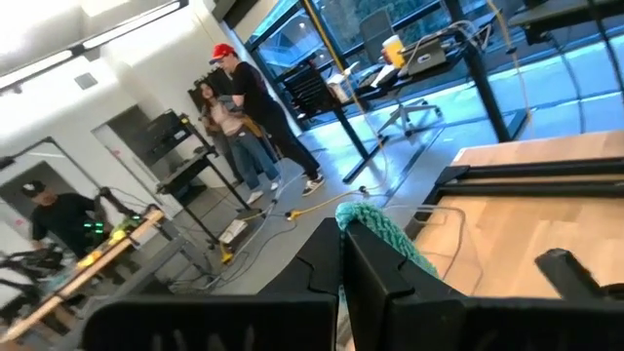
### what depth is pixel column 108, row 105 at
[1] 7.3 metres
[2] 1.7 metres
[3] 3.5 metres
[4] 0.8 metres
3

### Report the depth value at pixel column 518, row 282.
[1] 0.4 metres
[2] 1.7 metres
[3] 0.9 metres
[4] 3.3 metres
1

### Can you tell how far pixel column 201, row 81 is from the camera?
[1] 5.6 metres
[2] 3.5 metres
2

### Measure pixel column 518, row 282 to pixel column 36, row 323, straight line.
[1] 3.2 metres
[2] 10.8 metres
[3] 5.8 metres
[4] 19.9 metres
1

